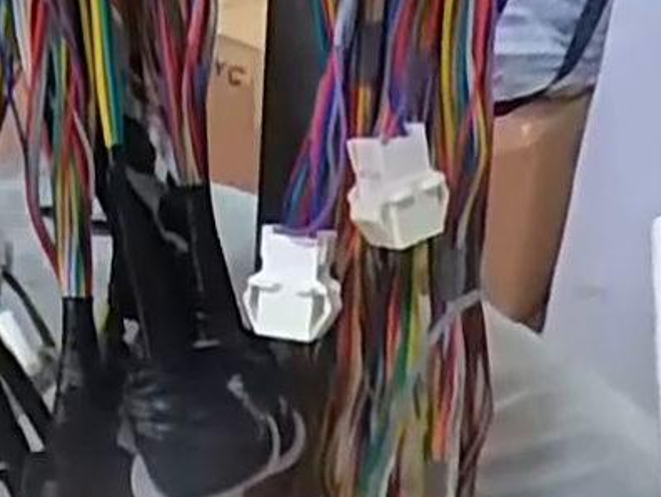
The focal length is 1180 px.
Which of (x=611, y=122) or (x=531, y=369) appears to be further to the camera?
(x=611, y=122)

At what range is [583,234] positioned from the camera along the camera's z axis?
138.9 centimetres

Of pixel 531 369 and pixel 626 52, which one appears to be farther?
pixel 626 52

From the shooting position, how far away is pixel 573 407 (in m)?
0.691

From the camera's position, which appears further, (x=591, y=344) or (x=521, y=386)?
(x=591, y=344)

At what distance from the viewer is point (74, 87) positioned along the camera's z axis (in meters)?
0.327

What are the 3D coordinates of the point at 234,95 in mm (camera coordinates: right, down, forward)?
(-126, -199, 1543)

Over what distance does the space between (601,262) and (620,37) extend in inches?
10.13

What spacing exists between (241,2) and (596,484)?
0.952m

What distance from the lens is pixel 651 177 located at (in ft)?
4.649

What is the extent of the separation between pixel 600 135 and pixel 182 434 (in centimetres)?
113.5

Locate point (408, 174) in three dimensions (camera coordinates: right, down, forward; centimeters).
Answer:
(2.1, -2.0, 32.6)

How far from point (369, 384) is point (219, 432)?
0.086 m

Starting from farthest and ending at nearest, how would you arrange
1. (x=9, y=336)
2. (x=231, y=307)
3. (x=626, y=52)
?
(x=626, y=52) → (x=231, y=307) → (x=9, y=336)

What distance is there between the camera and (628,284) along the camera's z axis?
1.397 meters

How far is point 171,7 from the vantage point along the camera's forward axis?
0.390m

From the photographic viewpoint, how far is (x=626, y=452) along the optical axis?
69.2 cm

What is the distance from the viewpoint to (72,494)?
0.340 meters

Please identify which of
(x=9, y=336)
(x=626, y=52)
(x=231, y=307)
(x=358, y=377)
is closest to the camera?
(x=9, y=336)

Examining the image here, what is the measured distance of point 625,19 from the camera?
1334mm

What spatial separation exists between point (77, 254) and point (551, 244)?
1.364 m

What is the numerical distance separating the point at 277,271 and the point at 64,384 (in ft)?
0.234

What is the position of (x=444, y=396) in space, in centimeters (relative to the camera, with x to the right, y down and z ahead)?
(3.8, 4.9, 39.2)
